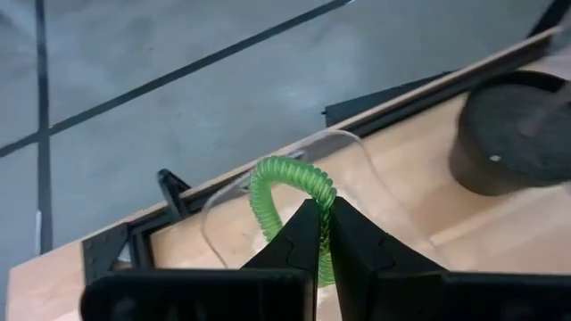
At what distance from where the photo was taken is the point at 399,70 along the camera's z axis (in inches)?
59.18

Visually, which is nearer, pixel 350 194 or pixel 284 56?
pixel 350 194

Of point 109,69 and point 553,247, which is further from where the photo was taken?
point 109,69

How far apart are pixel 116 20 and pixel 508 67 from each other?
8.053 ft

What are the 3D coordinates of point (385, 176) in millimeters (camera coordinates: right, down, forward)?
(128, 16, 378)

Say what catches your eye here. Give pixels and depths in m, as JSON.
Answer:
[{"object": "light green spring keychain", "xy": [284, 175], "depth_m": 0.112}]

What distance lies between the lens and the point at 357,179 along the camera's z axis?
1.259 feet

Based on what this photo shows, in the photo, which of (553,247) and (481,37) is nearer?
(553,247)

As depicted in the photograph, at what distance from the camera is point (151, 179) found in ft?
4.745

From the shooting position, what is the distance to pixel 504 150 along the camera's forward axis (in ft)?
0.925

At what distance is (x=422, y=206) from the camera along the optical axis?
359 millimetres

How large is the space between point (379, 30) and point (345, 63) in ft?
1.014

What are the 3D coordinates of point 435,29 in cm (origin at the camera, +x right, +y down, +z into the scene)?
(82.1, -74.4, 158.9)

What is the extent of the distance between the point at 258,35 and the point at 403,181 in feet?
5.443

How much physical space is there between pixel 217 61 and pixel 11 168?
1.323m

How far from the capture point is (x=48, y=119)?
1747mm

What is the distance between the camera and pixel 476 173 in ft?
0.987

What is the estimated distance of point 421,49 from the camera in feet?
5.064
